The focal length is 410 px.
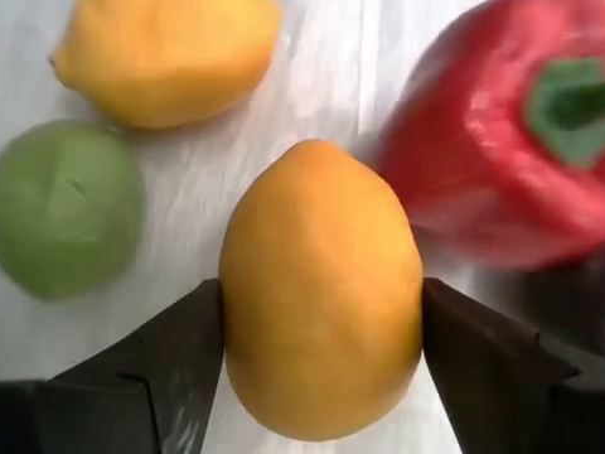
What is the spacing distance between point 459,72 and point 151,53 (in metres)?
0.08

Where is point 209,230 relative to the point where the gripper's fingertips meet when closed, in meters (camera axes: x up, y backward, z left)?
(0.018, -0.046, 0.041)

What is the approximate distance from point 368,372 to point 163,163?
10.9 centimetres

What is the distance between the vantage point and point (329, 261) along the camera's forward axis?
3.47 inches

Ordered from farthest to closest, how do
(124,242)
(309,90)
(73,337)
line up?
(309,90)
(73,337)
(124,242)

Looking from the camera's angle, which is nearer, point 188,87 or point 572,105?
point 572,105

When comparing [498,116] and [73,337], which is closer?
[498,116]

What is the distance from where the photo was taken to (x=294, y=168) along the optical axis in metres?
0.10

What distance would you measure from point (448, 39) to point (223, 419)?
14.0 cm

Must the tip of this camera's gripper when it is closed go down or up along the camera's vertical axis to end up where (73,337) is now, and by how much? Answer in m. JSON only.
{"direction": "down", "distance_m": 0.019}

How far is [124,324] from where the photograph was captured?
14.4 cm

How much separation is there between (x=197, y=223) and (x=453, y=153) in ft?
0.31

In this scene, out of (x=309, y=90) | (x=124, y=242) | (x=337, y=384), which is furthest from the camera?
(x=309, y=90)

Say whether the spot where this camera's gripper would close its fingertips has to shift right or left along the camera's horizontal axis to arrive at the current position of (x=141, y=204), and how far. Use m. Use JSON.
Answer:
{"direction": "left", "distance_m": 0.053}

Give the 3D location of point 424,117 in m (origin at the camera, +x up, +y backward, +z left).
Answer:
(0.027, -0.105, -0.030)

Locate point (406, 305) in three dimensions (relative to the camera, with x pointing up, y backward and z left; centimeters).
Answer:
(-1.8, -9.4, -2.3)

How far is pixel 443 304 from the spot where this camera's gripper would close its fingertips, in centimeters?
3.0

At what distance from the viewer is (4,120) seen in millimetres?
147

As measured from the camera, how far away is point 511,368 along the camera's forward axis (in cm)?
7.1

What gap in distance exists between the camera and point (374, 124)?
17.4 cm

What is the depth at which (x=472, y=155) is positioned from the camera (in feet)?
0.33

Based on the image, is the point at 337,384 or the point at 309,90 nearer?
the point at 337,384

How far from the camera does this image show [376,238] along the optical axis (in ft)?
0.30

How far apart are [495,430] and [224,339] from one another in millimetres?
61

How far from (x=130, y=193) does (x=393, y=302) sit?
0.257 feet

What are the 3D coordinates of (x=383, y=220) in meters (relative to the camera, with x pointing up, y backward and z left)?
(0.002, -0.096, -0.019)

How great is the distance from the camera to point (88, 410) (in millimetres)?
45
